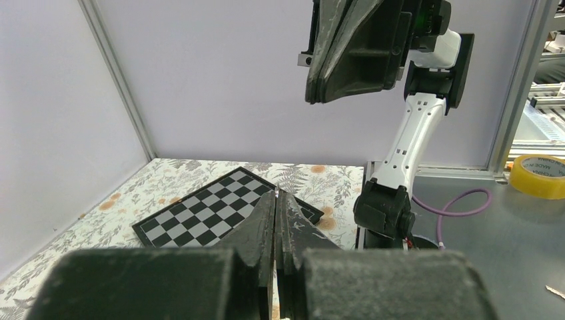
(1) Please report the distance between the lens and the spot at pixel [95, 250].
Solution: Roughly 3.3cm.
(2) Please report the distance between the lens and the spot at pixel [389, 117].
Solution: Roughly 71.4cm.
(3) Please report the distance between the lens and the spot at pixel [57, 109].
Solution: Roughly 71.6cm.
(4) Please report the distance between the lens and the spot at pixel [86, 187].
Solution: Roughly 79.9cm.
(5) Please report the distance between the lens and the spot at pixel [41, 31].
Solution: Roughly 67.5cm.
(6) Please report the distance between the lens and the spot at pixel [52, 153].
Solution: Roughly 71.0cm.
